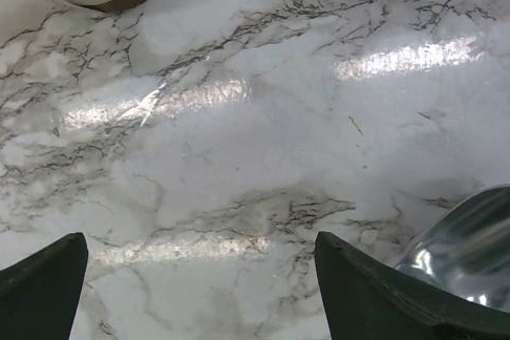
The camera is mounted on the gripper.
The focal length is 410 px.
The shiny metal scoop located at (484, 254) is on the left or the right of the end effector?
right
Approach-axis distance from fingertips to the shiny metal scoop located at (484, 254), please. Measure in cm. Digits only.
1.1
